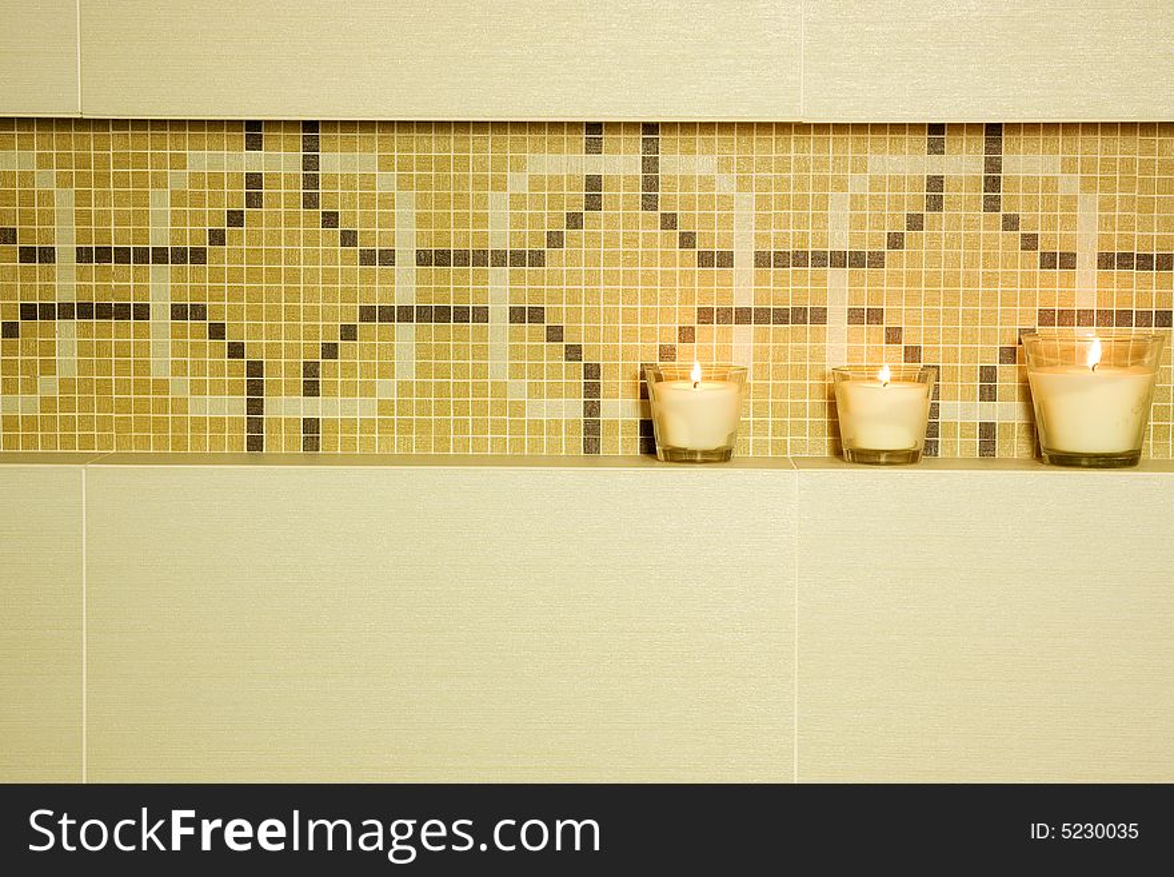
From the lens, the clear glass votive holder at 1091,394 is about 1298 mm away.
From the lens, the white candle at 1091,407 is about 1299 mm away.
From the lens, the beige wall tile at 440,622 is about 1293 mm away.
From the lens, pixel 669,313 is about 1384 mm away.
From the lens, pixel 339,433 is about 1391 mm away.
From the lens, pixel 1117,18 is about 1287 mm away.
